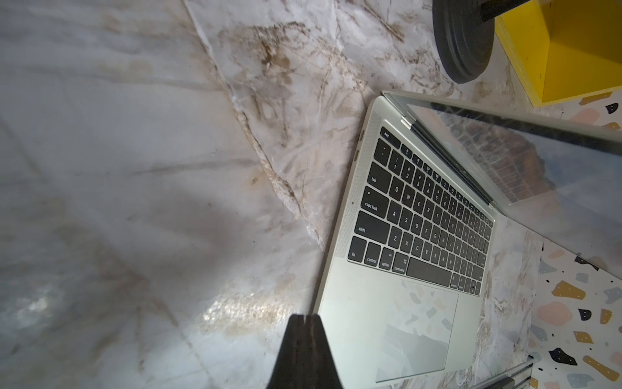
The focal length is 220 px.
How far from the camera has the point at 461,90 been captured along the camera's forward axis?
252 mm

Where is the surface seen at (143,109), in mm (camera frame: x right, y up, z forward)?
(-71, 38, 94)

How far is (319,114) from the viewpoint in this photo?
0.478 feet

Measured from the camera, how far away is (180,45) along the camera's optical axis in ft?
0.329

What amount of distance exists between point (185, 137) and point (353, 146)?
11.2 centimetres

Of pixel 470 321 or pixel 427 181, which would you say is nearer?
pixel 427 181

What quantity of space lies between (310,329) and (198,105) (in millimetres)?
107

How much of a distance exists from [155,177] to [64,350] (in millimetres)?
72

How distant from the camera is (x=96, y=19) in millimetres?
85

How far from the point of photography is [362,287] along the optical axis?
0.566ft

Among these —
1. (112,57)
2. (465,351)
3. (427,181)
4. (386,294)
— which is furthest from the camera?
(465,351)

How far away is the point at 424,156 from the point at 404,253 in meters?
0.087

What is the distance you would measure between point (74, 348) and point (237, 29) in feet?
0.503

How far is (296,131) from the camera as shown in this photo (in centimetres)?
13.7

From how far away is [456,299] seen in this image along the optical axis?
0.268 m

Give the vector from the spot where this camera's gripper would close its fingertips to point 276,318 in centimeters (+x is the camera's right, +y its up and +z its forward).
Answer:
(-1.9, -1.8, 4.3)

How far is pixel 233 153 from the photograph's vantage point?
0.116 m

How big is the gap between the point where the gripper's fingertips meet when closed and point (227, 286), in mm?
51

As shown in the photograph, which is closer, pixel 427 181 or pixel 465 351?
pixel 427 181

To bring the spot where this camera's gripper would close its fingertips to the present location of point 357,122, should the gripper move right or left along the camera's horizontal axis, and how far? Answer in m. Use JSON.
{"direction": "right", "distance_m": 0.038}

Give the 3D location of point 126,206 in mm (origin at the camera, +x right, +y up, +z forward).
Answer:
(-78, -2, 93)

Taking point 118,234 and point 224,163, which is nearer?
point 118,234

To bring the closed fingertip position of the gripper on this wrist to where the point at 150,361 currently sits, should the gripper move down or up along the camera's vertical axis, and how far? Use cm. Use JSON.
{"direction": "down", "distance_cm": 1.9}

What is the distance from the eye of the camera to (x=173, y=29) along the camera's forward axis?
98mm

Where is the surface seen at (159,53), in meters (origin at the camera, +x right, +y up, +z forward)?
(-0.065, 0.061, 0.096)

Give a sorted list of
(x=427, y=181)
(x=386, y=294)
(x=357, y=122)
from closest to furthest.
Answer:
(x=357, y=122) < (x=386, y=294) < (x=427, y=181)

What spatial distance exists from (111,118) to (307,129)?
0.317ft
